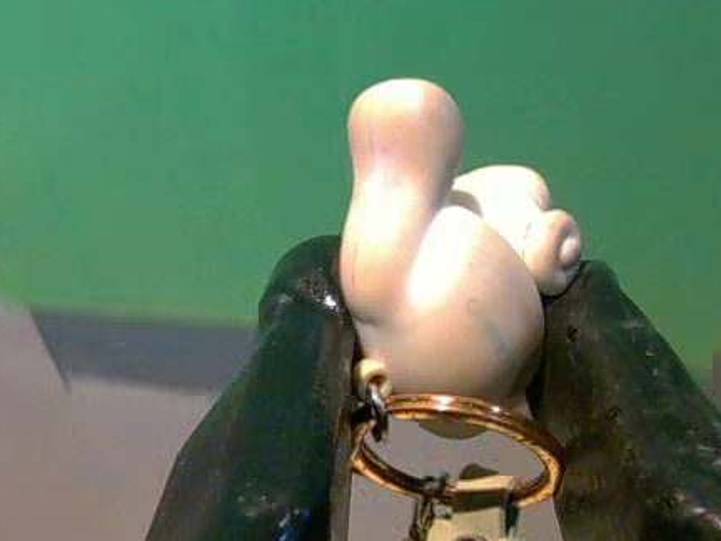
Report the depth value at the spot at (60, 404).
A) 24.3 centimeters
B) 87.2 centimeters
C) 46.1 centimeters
C)

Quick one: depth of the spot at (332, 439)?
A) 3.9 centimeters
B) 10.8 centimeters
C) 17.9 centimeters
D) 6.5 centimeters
D)

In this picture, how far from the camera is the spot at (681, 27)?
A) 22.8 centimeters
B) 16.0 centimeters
A)

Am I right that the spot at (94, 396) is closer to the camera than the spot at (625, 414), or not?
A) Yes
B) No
B)

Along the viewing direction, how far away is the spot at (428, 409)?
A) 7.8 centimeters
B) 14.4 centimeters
A)

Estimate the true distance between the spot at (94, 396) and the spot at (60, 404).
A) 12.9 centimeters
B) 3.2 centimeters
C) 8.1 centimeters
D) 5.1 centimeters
B)

